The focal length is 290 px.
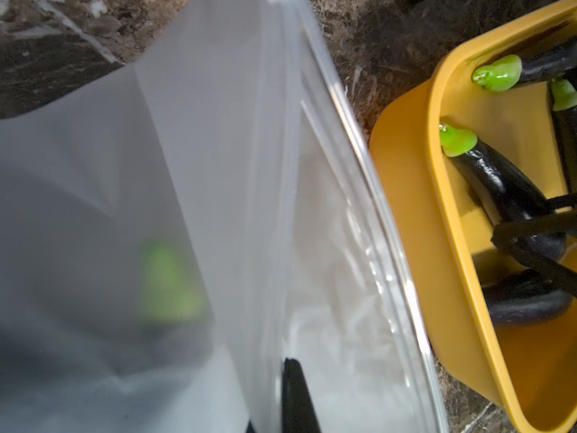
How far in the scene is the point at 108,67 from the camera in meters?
0.152

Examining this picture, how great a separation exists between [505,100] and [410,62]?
0.123m

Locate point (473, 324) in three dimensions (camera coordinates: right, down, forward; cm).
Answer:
(10.8, 5.9, 17.4)

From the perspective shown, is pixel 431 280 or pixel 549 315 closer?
pixel 431 280

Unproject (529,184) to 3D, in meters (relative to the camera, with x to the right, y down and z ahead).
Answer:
(0.184, -0.024, 0.227)

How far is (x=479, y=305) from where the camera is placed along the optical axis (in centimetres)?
16.4

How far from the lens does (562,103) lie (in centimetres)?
30.5

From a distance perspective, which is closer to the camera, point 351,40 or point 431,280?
point 431,280

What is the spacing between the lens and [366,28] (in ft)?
0.735

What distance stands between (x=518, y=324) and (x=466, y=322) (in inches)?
4.02

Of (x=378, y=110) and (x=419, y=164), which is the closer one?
(x=419, y=164)

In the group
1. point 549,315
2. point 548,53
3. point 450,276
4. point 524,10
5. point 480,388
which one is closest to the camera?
point 450,276

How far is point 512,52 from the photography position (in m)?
0.256

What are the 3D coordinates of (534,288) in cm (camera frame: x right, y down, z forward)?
(19.5, 5.3, 23.7)

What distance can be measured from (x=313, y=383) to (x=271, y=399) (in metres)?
0.132

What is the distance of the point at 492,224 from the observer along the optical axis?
0.885 feet

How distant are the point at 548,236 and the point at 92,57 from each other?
0.305m

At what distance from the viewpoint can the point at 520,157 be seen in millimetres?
299

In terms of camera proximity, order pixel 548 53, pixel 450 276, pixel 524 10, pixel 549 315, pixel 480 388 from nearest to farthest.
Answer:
pixel 450 276
pixel 480 388
pixel 549 315
pixel 548 53
pixel 524 10

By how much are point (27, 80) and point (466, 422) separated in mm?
401

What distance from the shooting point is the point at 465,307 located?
0.173 meters

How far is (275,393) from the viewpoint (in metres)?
0.078

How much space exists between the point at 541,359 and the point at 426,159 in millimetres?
215
